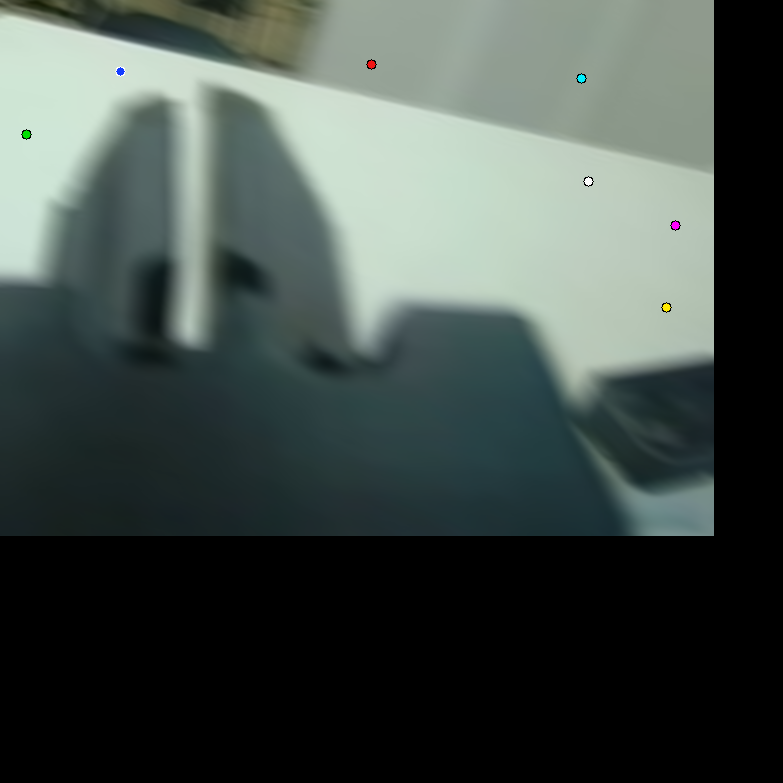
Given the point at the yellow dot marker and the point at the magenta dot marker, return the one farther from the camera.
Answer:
point at the magenta dot marker
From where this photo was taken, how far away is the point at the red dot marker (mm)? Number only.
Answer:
2707
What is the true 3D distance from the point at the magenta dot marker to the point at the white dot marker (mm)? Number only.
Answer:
80
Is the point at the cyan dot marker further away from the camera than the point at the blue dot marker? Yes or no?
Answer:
Yes
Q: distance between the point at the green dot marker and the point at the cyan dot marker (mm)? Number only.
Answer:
2927
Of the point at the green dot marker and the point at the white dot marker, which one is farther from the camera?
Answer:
point at the white dot marker
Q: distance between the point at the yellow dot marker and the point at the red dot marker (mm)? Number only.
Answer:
2380
